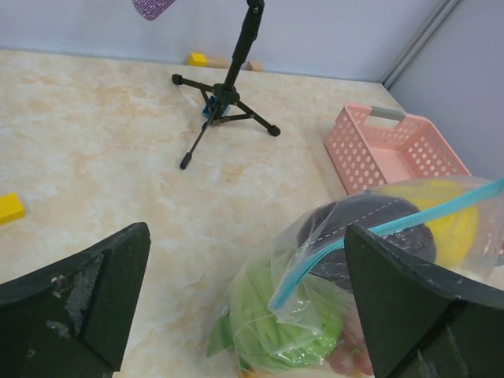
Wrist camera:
Q1. Quick check: fingertips to the light blue zipper at pixel (x=494, y=188), along the approach axis, how far?
A1. approximately 3.0 inches

Q2. Which direction, left or right, aligns the end effector with the light blue zipper at pixel (x=494, y=188)?
A2. right

